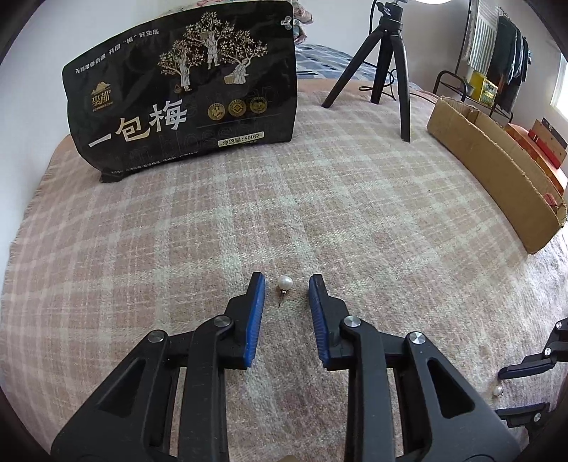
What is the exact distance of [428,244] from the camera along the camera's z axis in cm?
14.5

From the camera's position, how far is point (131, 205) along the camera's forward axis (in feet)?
0.53

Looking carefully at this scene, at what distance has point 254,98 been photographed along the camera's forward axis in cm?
17.7

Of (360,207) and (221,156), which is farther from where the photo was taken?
(221,156)

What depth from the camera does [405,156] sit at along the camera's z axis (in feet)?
0.72

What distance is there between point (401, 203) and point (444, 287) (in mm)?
82

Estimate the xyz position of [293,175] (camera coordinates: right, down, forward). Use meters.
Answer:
(0.007, -0.042, 0.188)

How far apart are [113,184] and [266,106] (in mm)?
180

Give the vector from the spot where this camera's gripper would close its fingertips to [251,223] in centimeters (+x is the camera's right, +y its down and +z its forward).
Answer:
(-2.3, -3.5, 2.4)

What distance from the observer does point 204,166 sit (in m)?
0.20

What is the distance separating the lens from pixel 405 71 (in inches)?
8.12

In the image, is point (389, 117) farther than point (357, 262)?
Yes

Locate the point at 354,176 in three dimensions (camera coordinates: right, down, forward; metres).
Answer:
(0.064, -0.043, 0.190)

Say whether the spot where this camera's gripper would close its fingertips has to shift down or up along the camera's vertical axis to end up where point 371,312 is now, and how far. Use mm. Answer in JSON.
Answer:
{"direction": "down", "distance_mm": 18}

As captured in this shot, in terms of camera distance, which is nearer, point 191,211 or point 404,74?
point 191,211

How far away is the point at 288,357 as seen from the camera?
10.1 centimetres

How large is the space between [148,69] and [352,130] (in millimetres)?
239

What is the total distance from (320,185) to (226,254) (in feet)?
0.32

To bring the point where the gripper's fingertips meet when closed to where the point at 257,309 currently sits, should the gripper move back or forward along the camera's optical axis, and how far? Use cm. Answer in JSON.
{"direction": "back", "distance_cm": 3.6}

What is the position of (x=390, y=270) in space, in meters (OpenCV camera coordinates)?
(0.071, 0.031, 0.133)

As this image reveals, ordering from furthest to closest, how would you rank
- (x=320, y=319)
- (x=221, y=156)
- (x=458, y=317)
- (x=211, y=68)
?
1. (x=221, y=156)
2. (x=211, y=68)
3. (x=458, y=317)
4. (x=320, y=319)

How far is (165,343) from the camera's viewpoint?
6.3 cm

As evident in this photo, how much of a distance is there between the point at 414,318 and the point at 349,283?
1.99 inches

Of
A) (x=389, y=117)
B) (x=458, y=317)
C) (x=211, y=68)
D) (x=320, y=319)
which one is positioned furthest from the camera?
(x=389, y=117)

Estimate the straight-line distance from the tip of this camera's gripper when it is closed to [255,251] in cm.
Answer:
2.7

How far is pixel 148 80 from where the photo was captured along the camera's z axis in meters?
0.14

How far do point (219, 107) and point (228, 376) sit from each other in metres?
0.21
